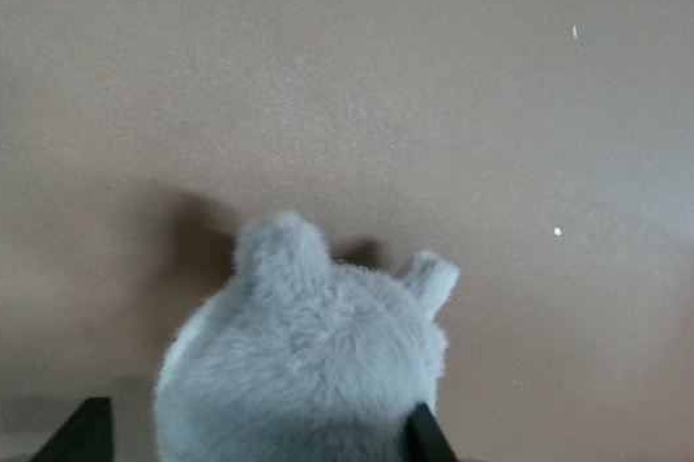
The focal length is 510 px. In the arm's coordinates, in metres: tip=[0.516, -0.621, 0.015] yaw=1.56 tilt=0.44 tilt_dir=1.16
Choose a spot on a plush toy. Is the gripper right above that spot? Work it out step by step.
Plush toy: at (292, 380)
Where the gripper would land: (236, 399)
Gap right in the picture ≈ -0.002 m
Gap up in the picture ≈ 0.038 m
Picture right, in the arm's axes = (cos(yaw), sin(yaw)) = (cos(1.56), sin(1.56)) = (0.011, 1.000)
Picture up, in the arm's axes = (-sin(yaw), cos(yaw)) = (-1.000, 0.011)
Move = gap right × picture right + gap up × picture up = -0.002 × (0.011, 1.000) + 0.038 × (-1.000, 0.011) = (-0.038, -0.002) m
New position = tip + move = (0.516, -0.621) + (-0.038, -0.002) = (0.478, -0.623) m
Length of the move = √((-0.038)² + (-0.002)²) = 0.038 m
Lined up (within 0.02 m)? 0.038 ≥ 0.02, so no
